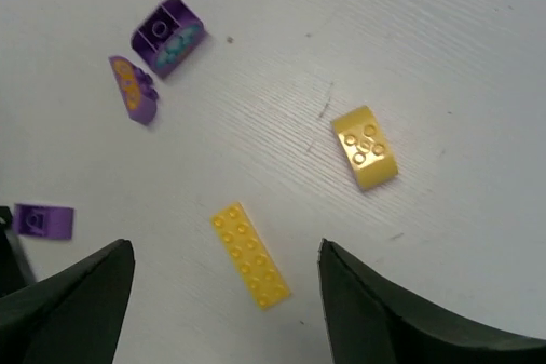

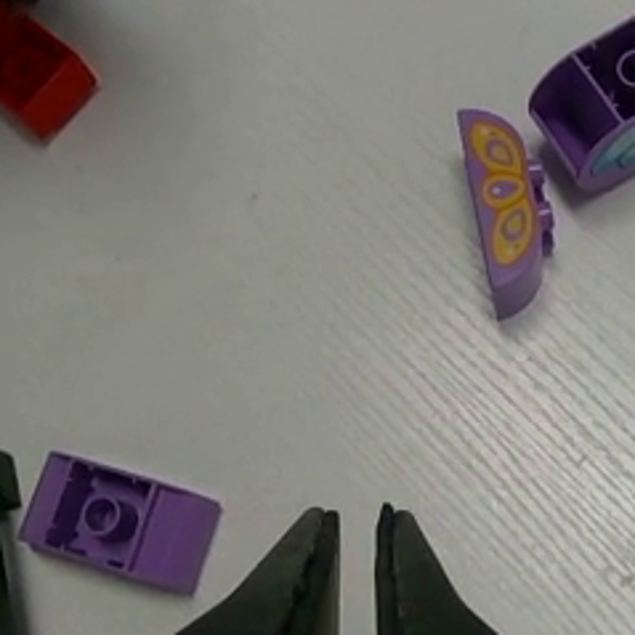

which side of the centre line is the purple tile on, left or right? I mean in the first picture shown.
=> left
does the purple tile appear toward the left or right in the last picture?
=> right
